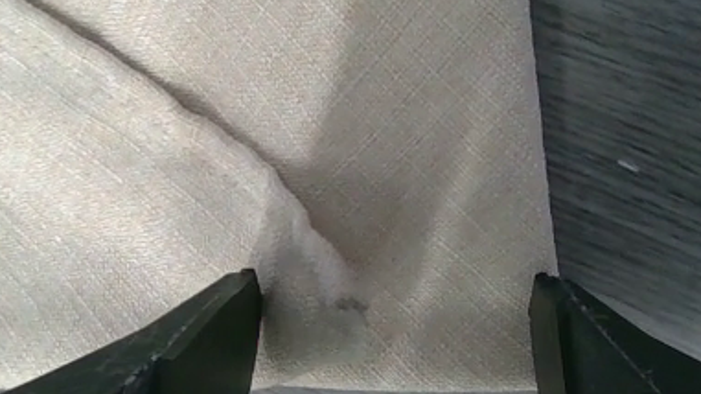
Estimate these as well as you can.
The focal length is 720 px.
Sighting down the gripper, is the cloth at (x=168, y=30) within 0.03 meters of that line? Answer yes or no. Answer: no
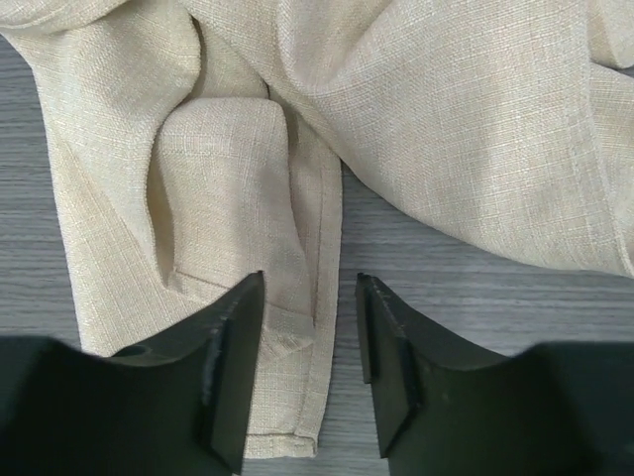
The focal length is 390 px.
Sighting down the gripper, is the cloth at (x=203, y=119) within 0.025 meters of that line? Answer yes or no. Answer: no
